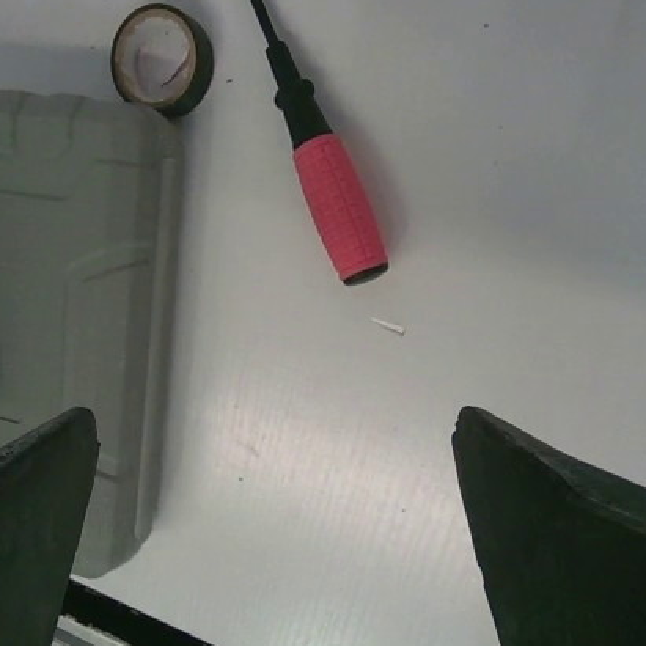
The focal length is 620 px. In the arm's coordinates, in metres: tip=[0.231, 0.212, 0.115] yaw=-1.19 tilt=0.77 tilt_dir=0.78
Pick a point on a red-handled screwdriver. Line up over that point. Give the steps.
Red-handled screwdriver: at (330, 183)
Spot straight below the gripper: (368, 342)
Gap right in the image ≈ -0.012 m
Gap up in the image ≈ 0.062 m
Image right, in the arm's axes = (cos(yaw), sin(yaw)) = (cos(-1.19), sin(-1.19)) = (0.372, -0.928)
Image up, in the arm's axes = (-sin(yaw), cos(yaw)) = (0.928, 0.372)
Move = gap right × image right + gap up × image up = -0.012 × (0.372, -0.928) + 0.062 × (0.928, 0.372) = (0.053, 0.034) m
Goal = tip + move = (0.231, 0.212) + (0.053, 0.034) = (0.284, 0.246) m
Distance to move = √(0.053² + 0.034²) = 0.063 m
Lined up before the move (within 0.02 m)? 0.063 ≥ 0.02, so no
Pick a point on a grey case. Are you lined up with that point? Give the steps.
Grey case: at (41, 200)
Spot straight below the gripper: (368, 342)
Gap right in the image ≈ -0.120 m
Gap up in the image ≈ 0.056 m
Image right, in the arm's axes = (cos(yaw), sin(yaw)) = (cos(-1.19), sin(-1.19)) = (0.372, -0.928)
Image up, in the arm's axes = (-sin(yaw), cos(yaw)) = (0.928, 0.372)
Move = gap right × image right + gap up × image up = -0.120 × (0.372, -0.928) + 0.056 × (0.928, 0.372) = (0.007, 0.132) m
Goal = tip + move = (0.231, 0.212) + (0.007, 0.132) = (0.238, 0.344) m
Distance to move = √(0.007² + 0.132²) = 0.132 m
Lined up (within 0.02 m)? 0.132 ≥ 0.02, so no
